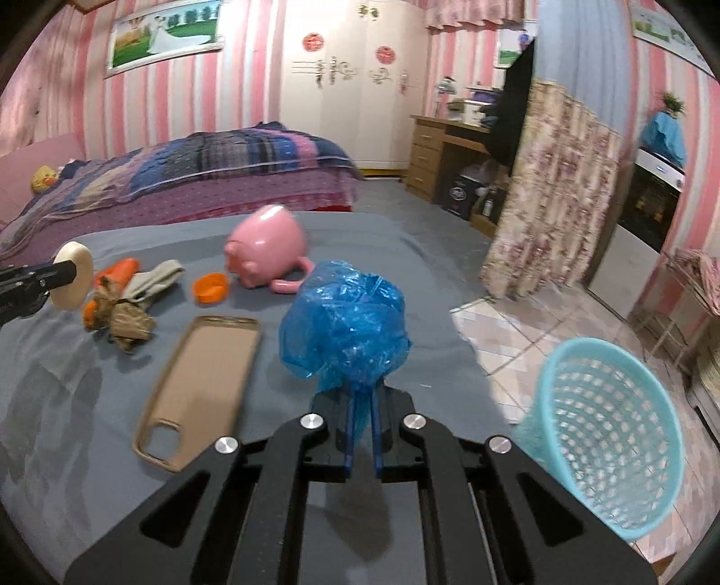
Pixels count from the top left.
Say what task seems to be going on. Picking up a blue plastic bag, perhaps to tidy up.
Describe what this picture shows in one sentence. A black gripper holds a crumpled blue plastic bag over a grey surface scattered with small items, in a bedroom with pink striped walls and a light blue basket on the floor.
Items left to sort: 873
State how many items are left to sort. There are 873 items left to sort.
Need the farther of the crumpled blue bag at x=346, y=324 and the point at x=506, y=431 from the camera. the point at x=506, y=431
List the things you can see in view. There is a blue plastic bag, a pink piggy bank, a tan phone case, an orange cap, a light blue basket, a bed, a wardrobe, a wooden desk and a floral curtain.
